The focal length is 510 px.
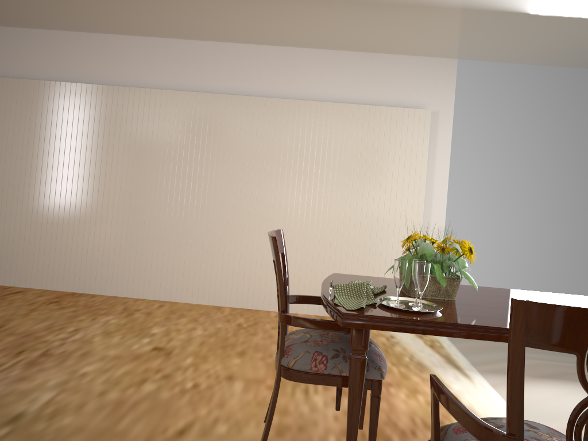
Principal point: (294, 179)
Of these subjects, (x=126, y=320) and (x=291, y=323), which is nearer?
(x=291, y=323)

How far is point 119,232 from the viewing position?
4710 mm

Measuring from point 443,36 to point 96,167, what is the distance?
3.29m

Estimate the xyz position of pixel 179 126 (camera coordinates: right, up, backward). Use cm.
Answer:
(-106, 49, -471)

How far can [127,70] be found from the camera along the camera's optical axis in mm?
4822

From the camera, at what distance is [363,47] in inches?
180

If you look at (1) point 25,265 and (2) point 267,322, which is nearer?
(2) point 267,322

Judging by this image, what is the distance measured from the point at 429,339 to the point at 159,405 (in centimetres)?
242

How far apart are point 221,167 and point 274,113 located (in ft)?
2.29

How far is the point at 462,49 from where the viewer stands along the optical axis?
4.40m

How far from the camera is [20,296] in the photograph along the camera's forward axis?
441 centimetres

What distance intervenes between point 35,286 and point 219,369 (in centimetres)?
259

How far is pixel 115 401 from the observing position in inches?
98.4

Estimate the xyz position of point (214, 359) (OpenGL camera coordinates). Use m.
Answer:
(-0.50, -1.14, -3.22)

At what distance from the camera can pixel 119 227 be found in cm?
471

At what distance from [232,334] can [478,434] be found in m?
3.02

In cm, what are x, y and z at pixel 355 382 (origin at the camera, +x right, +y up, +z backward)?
(18, -59, -149)

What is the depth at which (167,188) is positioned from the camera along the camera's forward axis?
15.4 feet

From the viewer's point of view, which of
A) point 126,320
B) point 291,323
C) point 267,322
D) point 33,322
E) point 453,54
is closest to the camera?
point 291,323

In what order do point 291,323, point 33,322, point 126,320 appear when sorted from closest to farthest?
point 291,323 < point 33,322 < point 126,320

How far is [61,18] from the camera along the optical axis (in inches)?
176

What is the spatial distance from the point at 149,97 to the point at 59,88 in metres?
0.86
